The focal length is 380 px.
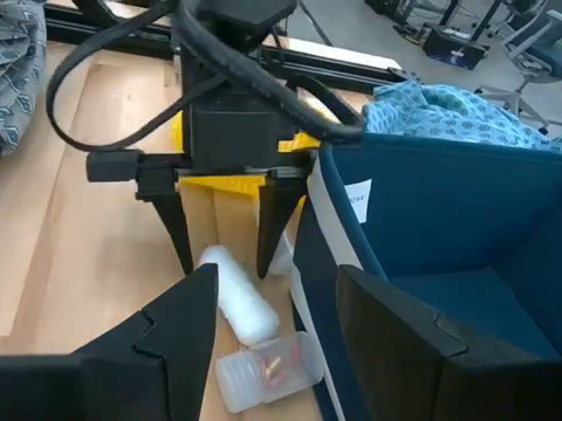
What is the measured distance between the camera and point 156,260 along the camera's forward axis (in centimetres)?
28.5

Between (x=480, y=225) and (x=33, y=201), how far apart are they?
371 millimetres

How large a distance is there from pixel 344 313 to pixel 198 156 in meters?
0.15

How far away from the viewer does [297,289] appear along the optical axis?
0.888 feet

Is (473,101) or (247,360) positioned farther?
(473,101)

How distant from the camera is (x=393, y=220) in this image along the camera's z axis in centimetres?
29.7

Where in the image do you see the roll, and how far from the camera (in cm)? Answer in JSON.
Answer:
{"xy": [238, 306], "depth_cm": 25.6}

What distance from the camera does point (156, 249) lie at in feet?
0.95

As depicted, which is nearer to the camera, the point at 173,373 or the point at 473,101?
the point at 173,373

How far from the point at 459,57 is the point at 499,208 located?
423.2 centimetres

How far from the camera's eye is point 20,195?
28.4cm

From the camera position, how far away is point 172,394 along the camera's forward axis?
0.06 metres

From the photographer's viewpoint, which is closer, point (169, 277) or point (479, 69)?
point (169, 277)

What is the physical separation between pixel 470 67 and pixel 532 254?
4280mm

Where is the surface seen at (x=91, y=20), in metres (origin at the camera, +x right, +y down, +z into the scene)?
(-0.248, -0.249, 0.477)

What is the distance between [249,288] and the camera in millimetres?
271

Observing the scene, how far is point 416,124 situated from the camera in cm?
42.5

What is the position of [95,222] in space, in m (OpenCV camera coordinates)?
(-0.148, 0.010, 0.290)
